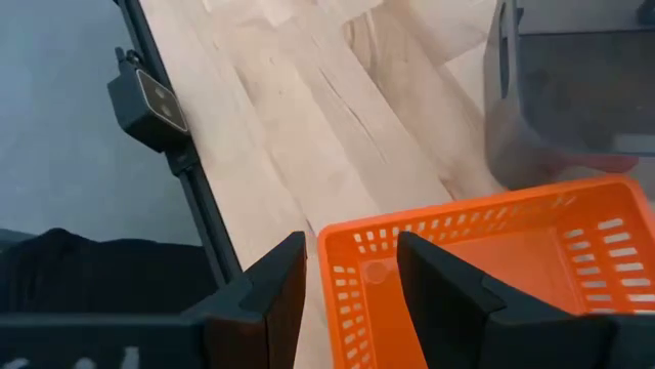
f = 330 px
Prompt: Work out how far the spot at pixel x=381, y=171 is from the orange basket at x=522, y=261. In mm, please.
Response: Somewhere around 104 mm.

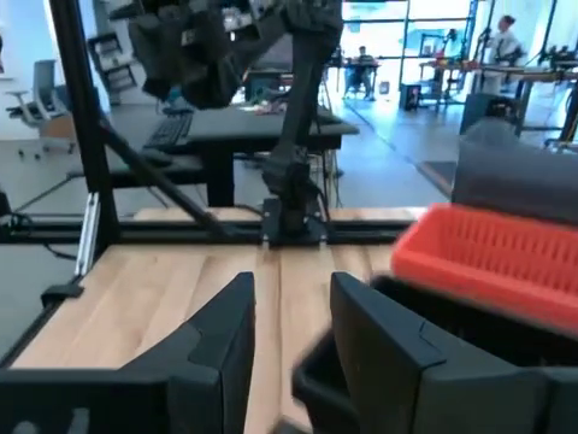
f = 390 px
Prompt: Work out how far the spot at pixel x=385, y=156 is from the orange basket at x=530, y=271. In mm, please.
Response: Somewhere around 3984 mm.

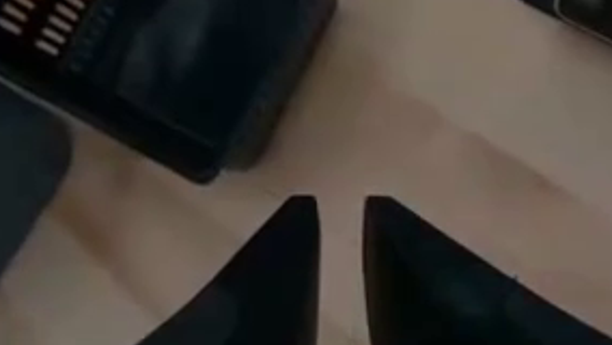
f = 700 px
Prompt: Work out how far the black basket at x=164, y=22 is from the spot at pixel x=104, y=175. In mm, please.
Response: Somewhere around 80 mm.

